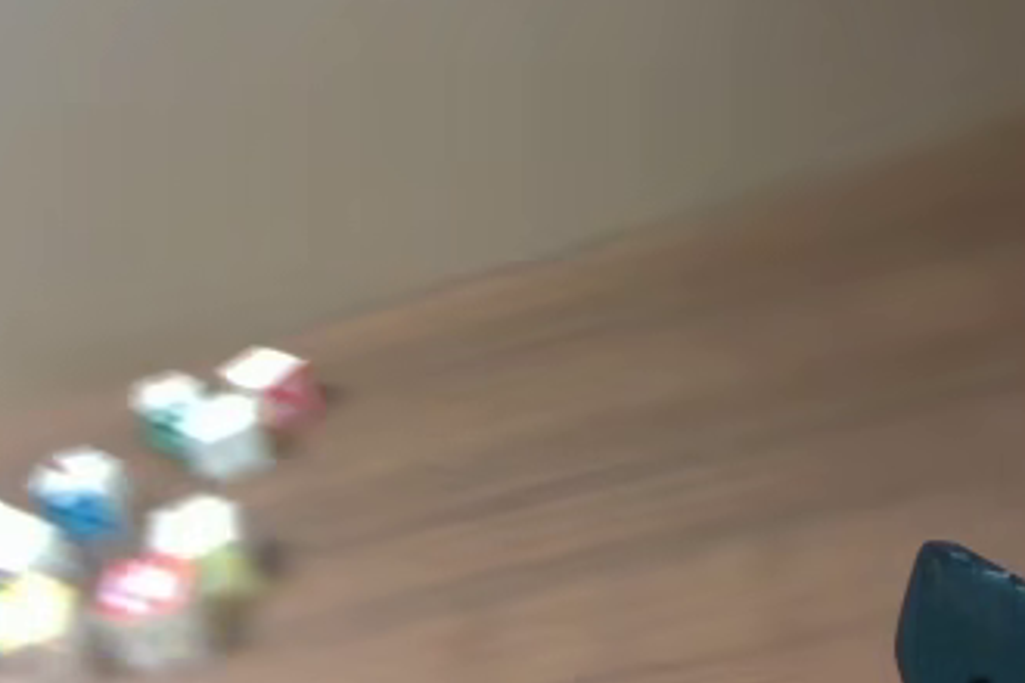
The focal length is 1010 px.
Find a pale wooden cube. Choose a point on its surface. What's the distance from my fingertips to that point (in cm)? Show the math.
Where the fingertips would meet: at (413, 590), depth ≈ 9.5 cm
Pale wooden cube: at (228, 451), depth ≈ 52.2 cm
Forward = object depth - fingertip depth = 52.2 - 9.5 = 42.7 cm
Right of the fingertips ≈ -9.7 cm
Down from the fingertips ≈ 8.5 cm
Straight-line distance = √(forward² + right² + down²) = √(42.7² + (-9.7)² + 8.5²) = 44.6 cm
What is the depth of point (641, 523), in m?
0.397
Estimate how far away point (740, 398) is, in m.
0.450
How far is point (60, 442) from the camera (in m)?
0.626
